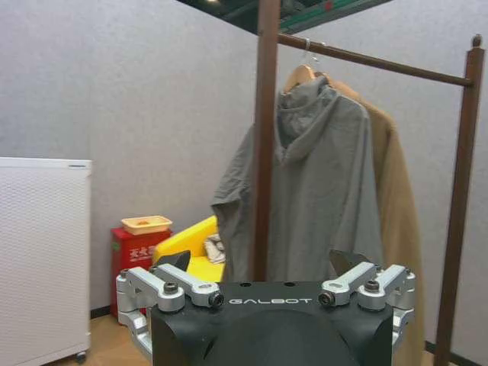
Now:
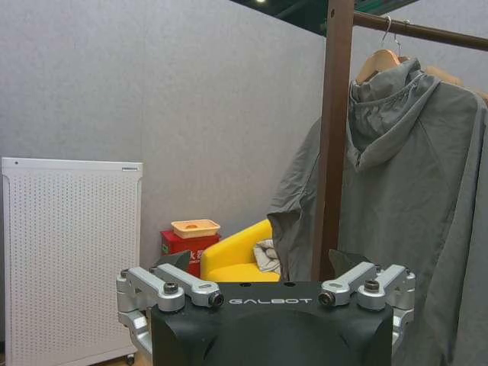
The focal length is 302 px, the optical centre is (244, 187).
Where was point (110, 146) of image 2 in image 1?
[55, 143]
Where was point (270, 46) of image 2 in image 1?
[218, 48]
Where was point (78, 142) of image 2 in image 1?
[19, 139]
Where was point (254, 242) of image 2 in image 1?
[205, 236]
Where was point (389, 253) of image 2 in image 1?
[306, 232]
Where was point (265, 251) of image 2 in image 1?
[216, 244]
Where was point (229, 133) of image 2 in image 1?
[179, 131]
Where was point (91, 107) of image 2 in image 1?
[32, 102]
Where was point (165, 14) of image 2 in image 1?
[112, 11]
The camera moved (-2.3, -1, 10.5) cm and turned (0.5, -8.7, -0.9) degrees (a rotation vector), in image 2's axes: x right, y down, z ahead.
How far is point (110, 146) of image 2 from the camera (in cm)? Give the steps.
Same point in image 1: (55, 143)
Lens distortion: small
Corrected for the turn = (55, 143) rotated by (-0.5, 8.7, 0.9) degrees = (114, 147)
Shift in x = 114 - 110 = 4 px, too small to triangulate
Depth by eye ≈ 177.8 cm
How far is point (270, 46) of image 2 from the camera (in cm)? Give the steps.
Same point in image 1: (218, 48)
Lens distortion: small
Corrected for the turn = (218, 48) rotated by (-0.5, 8.7, 0.9) degrees = (266, 51)
Shift in y = 51 - 46 = 5 px, too small to triangulate
Depth by eye ≈ 226.9 cm
